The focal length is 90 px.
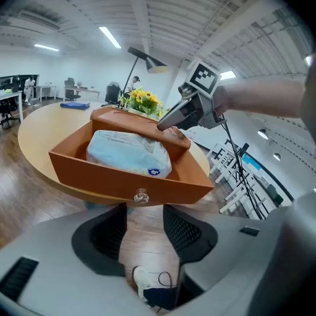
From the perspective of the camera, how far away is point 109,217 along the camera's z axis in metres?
0.066

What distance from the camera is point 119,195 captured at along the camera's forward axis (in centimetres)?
12.7

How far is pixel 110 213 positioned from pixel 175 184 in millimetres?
92

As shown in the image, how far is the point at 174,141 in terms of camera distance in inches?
8.69

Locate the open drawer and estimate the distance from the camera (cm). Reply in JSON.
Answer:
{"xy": [124, 182], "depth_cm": 11.6}

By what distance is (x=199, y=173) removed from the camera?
196 mm

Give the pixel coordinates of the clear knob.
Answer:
(141,197)

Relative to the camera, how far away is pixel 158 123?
0.238m

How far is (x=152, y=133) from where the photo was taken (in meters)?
0.200

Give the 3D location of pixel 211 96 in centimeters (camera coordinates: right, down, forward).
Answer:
(12.0, -13.1, 17.0)

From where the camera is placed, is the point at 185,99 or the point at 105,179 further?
the point at 185,99

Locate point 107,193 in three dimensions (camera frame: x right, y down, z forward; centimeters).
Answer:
(-7.5, 5.5, 12.3)

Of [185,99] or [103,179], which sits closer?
[103,179]

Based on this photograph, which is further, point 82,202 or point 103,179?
point 82,202

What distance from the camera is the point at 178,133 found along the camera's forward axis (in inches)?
10.46

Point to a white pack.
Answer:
(128,154)

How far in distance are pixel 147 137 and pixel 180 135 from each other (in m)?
0.110

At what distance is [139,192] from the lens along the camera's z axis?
12.7 centimetres

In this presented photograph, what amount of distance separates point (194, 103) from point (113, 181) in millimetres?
219

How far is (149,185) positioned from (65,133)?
270 mm
